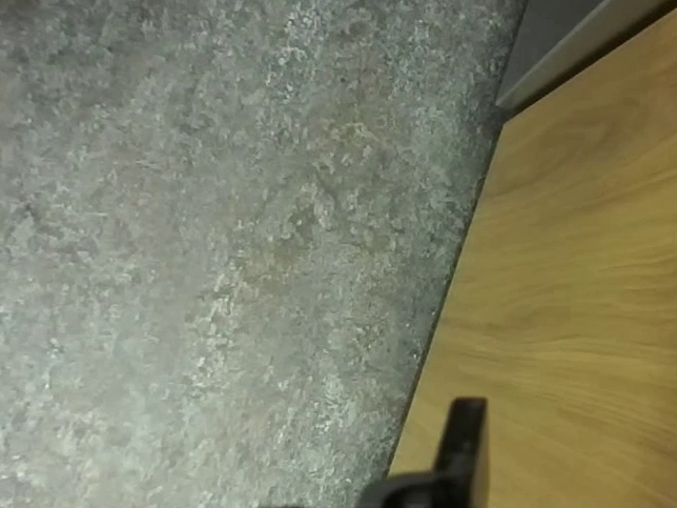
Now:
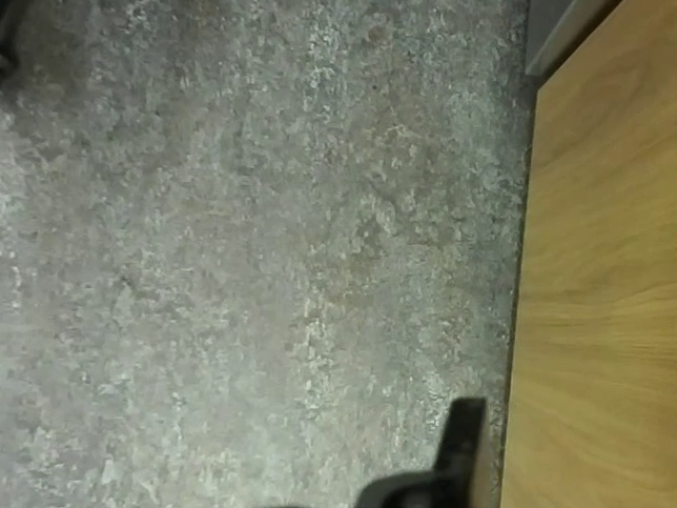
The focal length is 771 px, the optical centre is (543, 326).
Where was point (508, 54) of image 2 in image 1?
[483, 82]
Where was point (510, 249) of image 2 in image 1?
[441, 271]
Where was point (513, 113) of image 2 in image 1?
[475, 139]
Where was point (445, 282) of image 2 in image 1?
[368, 288]
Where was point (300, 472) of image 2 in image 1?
[169, 450]
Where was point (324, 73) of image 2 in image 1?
[295, 53]
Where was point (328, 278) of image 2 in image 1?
[249, 257]
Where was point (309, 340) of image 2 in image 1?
[213, 315]
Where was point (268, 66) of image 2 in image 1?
[239, 32]
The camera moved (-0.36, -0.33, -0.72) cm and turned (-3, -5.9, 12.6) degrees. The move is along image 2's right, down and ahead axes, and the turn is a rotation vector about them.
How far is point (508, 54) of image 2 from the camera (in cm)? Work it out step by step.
Same point in image 1: (483, 82)
Lens distortion: small
With the camera's turn undone = (483, 82) rotated by (3, 5.9, -12.6) degrees = (505, 49)
Disparity in y = 49 - 54 = -5 px, too small to triangulate
Depth by eye: about 86.6 cm
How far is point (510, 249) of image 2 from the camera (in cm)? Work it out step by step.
Same point in image 1: (441, 271)
Lens distortion: small
With the camera's turn undone = (441, 271) rotated by (3, 5.9, -12.6) degrees = (506, 246)
Disparity in x = 506 - 510 = -4 px, too small to triangulate
Depth by eye: about 87.5 cm
